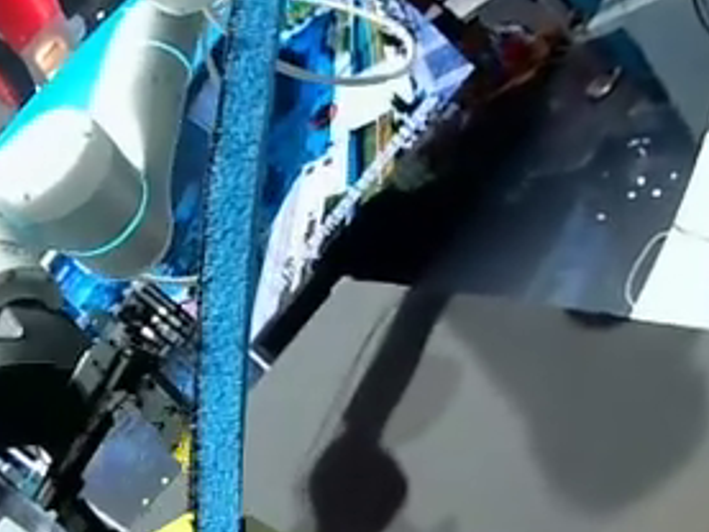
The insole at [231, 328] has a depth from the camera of 7 centimetres.
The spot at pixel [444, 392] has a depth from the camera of 52 centimetres.
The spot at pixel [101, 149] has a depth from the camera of 39 centimetres.
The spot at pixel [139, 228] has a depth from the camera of 44 centimetres.
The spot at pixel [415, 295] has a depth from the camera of 73 centimetres.
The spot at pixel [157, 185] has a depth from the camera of 45 centimetres.
